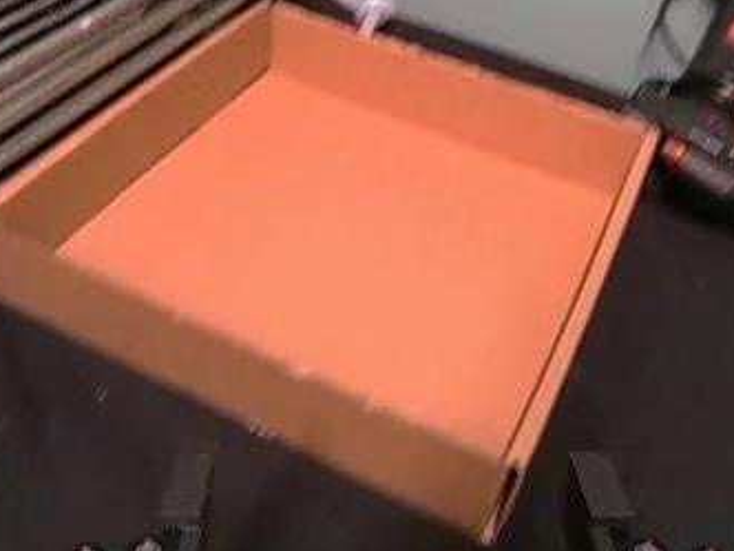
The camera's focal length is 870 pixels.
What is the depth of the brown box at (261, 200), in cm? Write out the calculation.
Physical size ≈ 20.0 cm
Opposite edges: (88, 125), (578, 339)
Size in the image = √((578 − 88)² + (339 − 125)²) = 535 px
Distance = focal length × physical size ÷ size in the image = 870 × 20.0 ÷ 535 = 32.5 cm
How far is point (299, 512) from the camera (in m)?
0.26
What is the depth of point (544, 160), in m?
0.41
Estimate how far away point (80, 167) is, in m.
0.34
